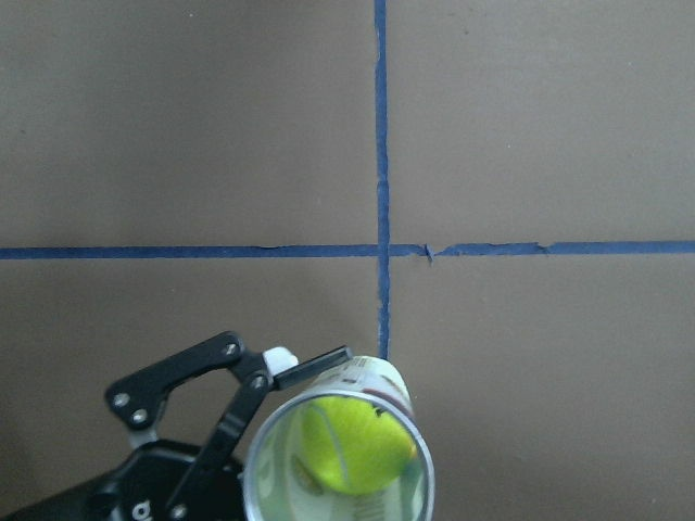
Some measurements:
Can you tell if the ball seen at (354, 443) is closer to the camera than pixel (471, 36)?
yes
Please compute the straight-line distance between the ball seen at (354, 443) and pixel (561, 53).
~362 mm
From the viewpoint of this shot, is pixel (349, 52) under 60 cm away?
yes
